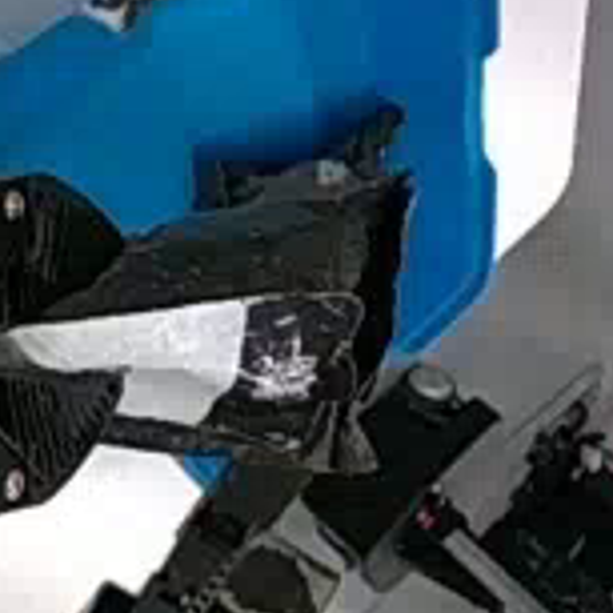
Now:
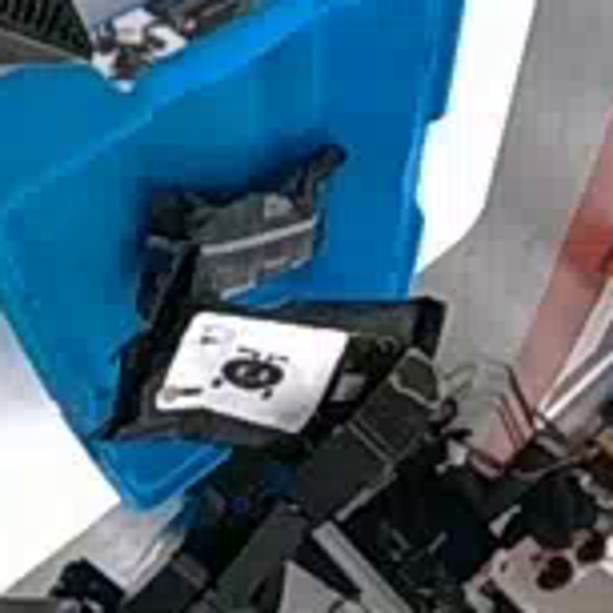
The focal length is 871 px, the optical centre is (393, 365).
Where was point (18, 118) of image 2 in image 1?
[29, 82]
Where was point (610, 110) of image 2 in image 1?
out of view
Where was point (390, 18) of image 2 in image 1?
out of view
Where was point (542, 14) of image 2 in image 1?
out of view
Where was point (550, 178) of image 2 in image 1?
out of view
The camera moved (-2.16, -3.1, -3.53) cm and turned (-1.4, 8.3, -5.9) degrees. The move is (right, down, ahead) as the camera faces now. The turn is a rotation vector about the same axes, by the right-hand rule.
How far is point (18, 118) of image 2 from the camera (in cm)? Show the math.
Same point in image 1: (29, 82)
Lens distortion: small
Without the rotation = (29, 82) rotated by (1.4, -8.3, 5.9) degrees = (-98, -10)
Shift in y = -10 − 118 = -128 px
Pixels from centre = -10 − 365 = -375 px
Depth = (focal length × move down − pixels from centre × move ahead) ÷ shift = (871 × (-3.1) − (-375) × (-3.53)) ÷ (-128) = (-2700.1 − 1323.75) ÷ (-128) = -4023.85 ÷ (-128) = 31.4 cm
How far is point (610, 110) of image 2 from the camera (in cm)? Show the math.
Same point in image 1: out of view, so can't triangulate
Depth by eye ≈ 329.8 cm
